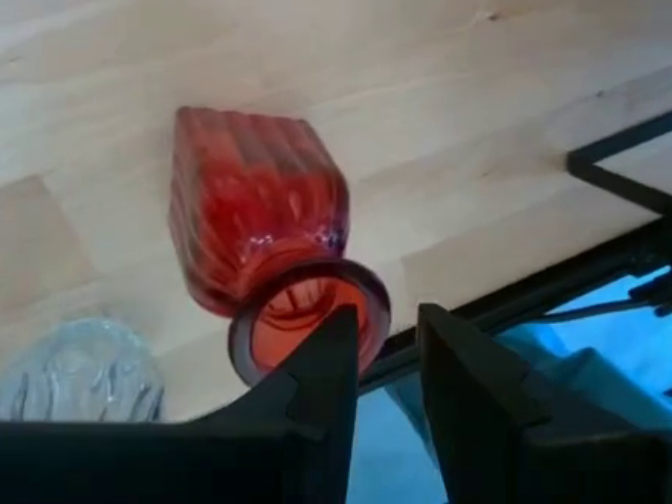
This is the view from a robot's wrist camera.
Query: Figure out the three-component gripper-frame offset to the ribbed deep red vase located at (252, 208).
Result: Left 3.3 cm, then up 1.8 cm, then forward 2.8 cm
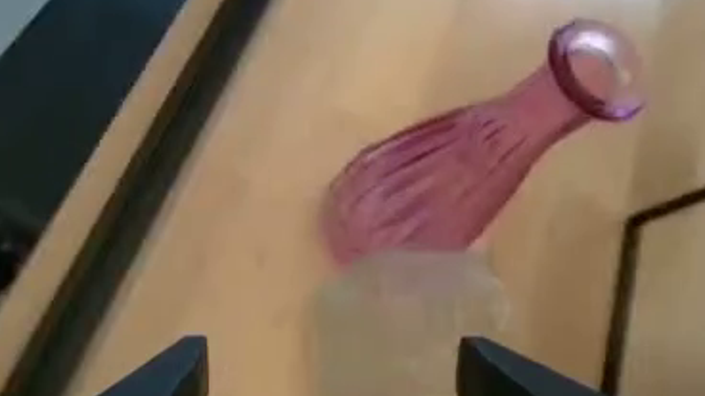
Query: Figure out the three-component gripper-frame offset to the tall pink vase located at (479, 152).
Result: Right 6.2 cm, then up 1.4 cm, then forward 12.1 cm
